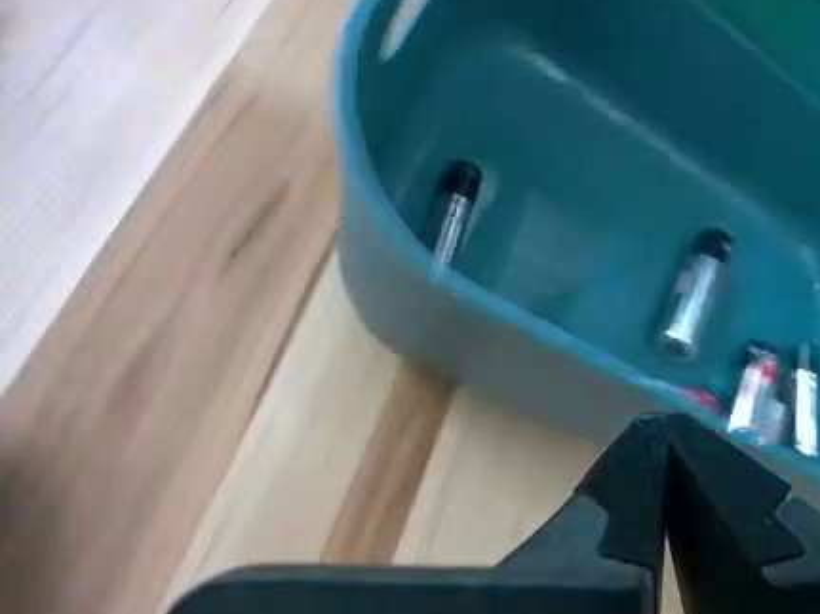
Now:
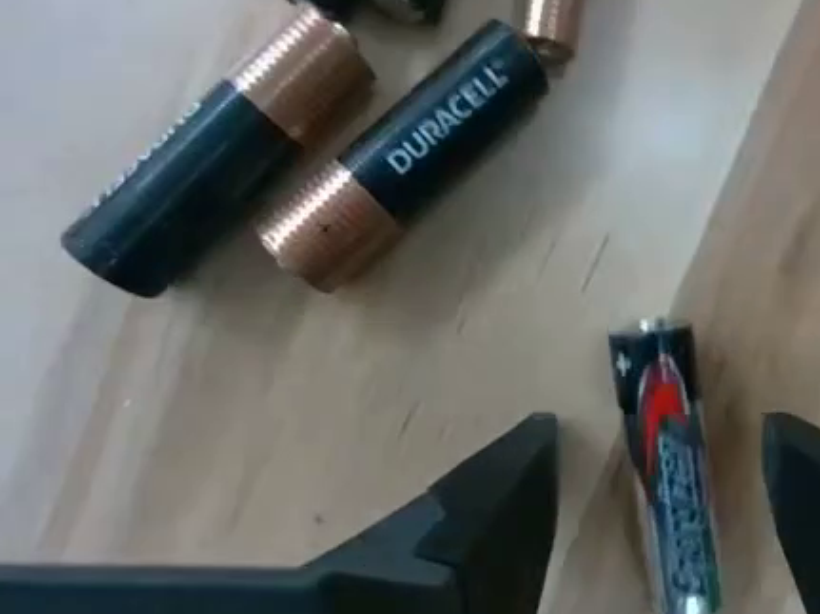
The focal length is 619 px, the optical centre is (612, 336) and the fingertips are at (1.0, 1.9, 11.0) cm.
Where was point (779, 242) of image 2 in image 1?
[109, 376]
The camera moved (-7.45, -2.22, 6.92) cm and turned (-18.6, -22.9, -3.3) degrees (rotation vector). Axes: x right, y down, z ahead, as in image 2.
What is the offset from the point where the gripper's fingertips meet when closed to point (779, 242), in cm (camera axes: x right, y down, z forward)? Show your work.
In image 1: (109, 376)
Lens distortion: small
With the camera's turn undone = (109, 376) rotated by (18.6, 22.9, 3.3) degrees = (427, 163)
Disparity in x = 427 - 779 = -352 px
Pixels from centre = 427 - 612 = -185 px
Depth = (focal length * move right - pixels from centre * move ahead) / disparity = (619 * (-7.45) - (-185) * 6.92) / (-352) = (-4611.55 - (-1280.2)) / (-352) = -3331.35 / (-352) = 9.5 cm
Right of the camera = (x - centre x) * depth / focal length = (779 - 612) * 9.5 / 619 = 2.6 cm
Down from the camera = (y - centre y) * depth / focal length = (242 - 336) * 9.5 / 619 = -1.4 cm
From the fingertips = (right, down, depth) - fingertips = (2.6, -1.4, 9.5) - (1.0, 1.9, 11.0) = (1.6, -3.3, -1.5) cm
Between the fingers? no
